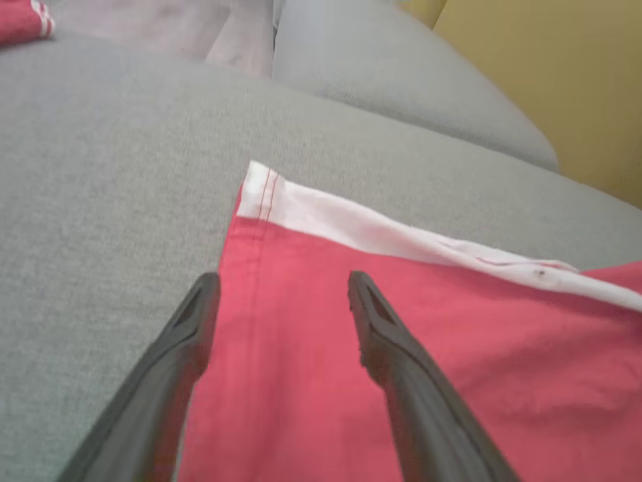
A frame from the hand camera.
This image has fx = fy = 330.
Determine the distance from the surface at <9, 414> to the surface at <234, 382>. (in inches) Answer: About 3.1 inches apart.
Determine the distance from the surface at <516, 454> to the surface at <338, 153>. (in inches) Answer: About 8.7 inches apart.
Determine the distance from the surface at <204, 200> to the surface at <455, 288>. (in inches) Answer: About 5.9 inches apart.
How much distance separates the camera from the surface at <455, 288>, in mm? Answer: Estimated at 191 millimetres.
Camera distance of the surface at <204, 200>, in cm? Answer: It's roughly 18.6 centimetres from the lens.
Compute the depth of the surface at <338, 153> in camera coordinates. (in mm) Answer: 275 millimetres or so.
